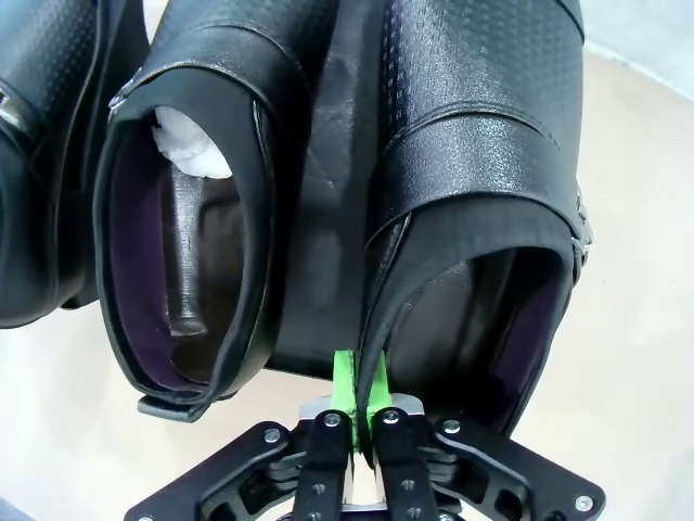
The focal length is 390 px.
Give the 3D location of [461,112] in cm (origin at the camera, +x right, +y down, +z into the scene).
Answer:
(3.1, -4.0, 9.7)

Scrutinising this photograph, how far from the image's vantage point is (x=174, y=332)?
0.173m

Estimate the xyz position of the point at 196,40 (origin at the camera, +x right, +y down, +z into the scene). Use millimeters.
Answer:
(-48, -71, 105)

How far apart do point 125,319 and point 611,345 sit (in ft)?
1.138

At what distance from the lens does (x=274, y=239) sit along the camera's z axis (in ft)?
0.418

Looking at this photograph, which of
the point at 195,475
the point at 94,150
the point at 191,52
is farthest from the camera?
the point at 94,150

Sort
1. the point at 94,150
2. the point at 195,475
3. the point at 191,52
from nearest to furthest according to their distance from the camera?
the point at 195,475
the point at 191,52
the point at 94,150

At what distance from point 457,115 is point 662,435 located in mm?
403

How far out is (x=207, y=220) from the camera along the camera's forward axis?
17.3cm

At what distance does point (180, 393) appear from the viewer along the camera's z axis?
0.456 feet

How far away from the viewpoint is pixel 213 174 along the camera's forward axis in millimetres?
164

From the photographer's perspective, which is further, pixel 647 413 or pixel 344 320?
pixel 647 413

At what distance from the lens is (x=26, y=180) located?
14.8 centimetres

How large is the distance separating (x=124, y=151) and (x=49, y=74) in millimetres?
97

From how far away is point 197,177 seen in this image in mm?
167

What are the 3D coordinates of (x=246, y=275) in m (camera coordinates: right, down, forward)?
(-0.032, 0.004, 0.124)

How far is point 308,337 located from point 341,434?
0.391 ft

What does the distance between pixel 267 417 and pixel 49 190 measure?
0.710 ft

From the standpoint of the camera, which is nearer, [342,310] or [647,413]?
[342,310]

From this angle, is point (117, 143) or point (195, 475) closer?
point (195, 475)

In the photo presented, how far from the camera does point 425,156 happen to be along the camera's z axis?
98 mm

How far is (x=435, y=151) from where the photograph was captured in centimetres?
9.7

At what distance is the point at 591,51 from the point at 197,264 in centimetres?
37.3
